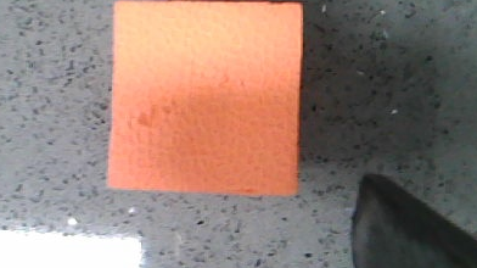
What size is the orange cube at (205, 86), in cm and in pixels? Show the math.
Physical size ≈ 5.9 cm
Opposite edges: (202, 191), (209, 1)
Size in the image = √((209 - 202)² + (191 - 1)²) = 190 px
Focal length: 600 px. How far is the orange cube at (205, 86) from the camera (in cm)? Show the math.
Depth = focal length · physical size / size in the image = 600 · 5.9 / 190 = 18.6 cm
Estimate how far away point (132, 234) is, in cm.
24.6
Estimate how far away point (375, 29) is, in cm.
24.7
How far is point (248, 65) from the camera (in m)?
0.188
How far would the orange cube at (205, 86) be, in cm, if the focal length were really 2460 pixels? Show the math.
Depth = focal length · physical size / size in the image = 2460 · 5.9 / 190 = 76.4 cm
